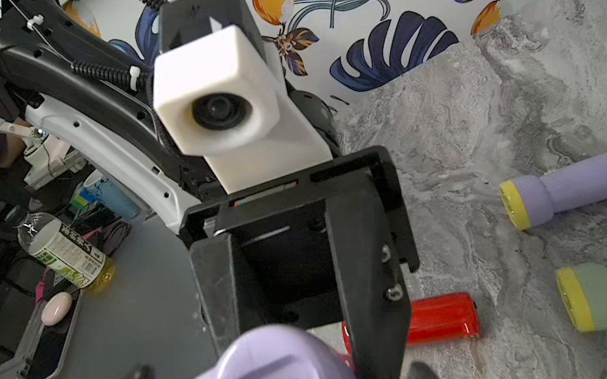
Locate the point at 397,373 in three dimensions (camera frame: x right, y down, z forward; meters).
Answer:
(0.029, 0.053, 0.136)

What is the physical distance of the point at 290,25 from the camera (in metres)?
0.663

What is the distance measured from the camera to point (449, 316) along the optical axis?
0.383 metres

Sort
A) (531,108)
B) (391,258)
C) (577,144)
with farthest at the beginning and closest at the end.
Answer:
(531,108) → (577,144) → (391,258)

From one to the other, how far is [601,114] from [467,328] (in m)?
0.273

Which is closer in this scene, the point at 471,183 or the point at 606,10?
the point at 471,183

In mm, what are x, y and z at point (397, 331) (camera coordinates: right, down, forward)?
(31, 44, 146)

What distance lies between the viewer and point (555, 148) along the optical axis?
463mm

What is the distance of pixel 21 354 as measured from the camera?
0.720 m

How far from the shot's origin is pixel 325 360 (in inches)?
4.05

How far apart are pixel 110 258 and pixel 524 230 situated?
0.693 meters

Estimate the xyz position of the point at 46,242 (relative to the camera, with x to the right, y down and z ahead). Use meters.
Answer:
(-0.413, 0.078, 0.643)

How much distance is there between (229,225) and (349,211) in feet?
0.167

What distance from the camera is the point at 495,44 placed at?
0.613m

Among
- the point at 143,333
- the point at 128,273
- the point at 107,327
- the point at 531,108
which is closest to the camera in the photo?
the point at 531,108

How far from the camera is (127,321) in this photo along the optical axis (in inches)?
25.19

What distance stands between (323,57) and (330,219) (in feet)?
1.945

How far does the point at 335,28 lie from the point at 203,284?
1.955 ft

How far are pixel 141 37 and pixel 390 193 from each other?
0.591 meters

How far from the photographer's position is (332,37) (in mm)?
684

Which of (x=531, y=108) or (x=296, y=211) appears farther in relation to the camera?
(x=531, y=108)

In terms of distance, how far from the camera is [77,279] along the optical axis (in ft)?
2.280

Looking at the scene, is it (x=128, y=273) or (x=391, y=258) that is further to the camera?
(x=128, y=273)
